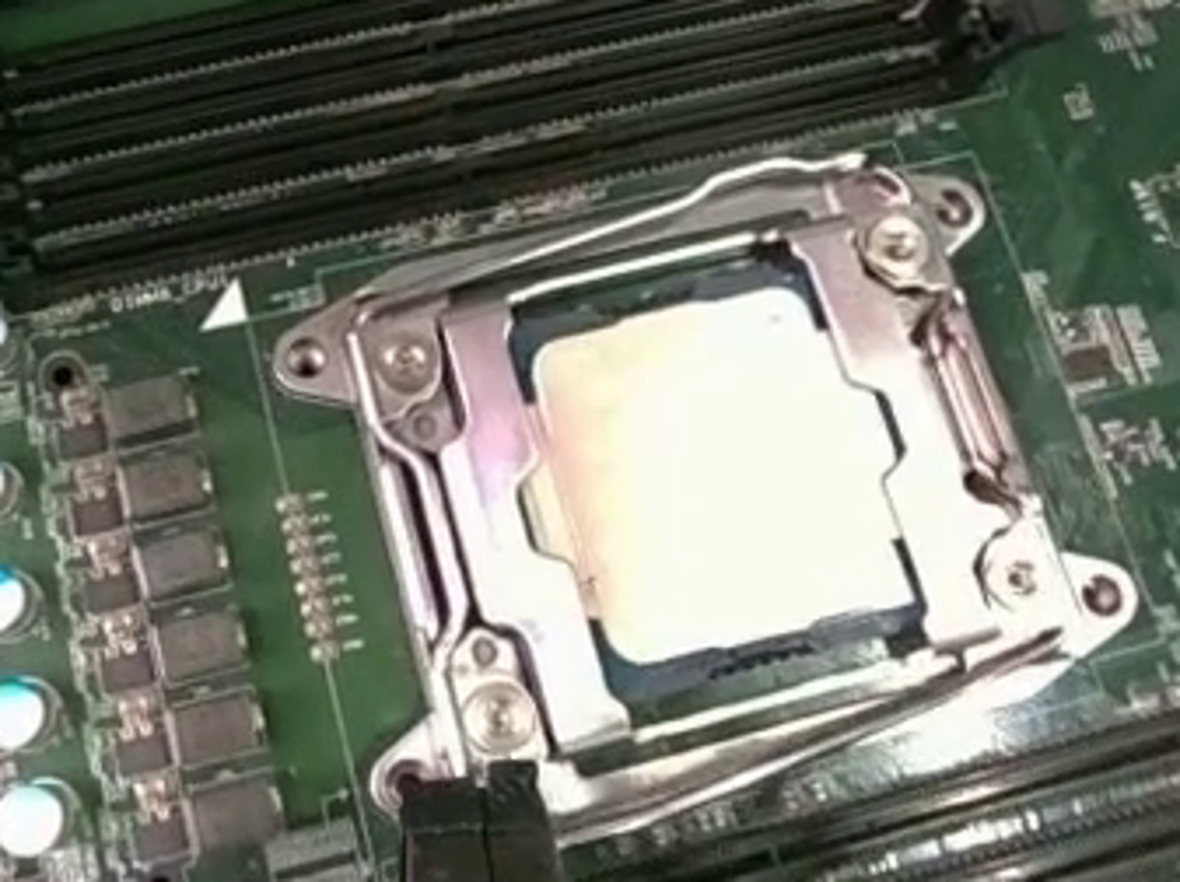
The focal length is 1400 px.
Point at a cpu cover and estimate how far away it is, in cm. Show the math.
Location: (453, 498)
Opposite edges: (399, 585), (997, 386)
Size in pixels = √((997 - 399)² + (585 - 386)²) = 630 px
Physical size ≈ 8.4 cm
Depth = focal length · physical size / size in pixels = 1400 · 8.4 / 630 = 18.7 cm
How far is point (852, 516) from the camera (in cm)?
17.7
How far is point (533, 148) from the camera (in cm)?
19.6
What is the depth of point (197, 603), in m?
0.176
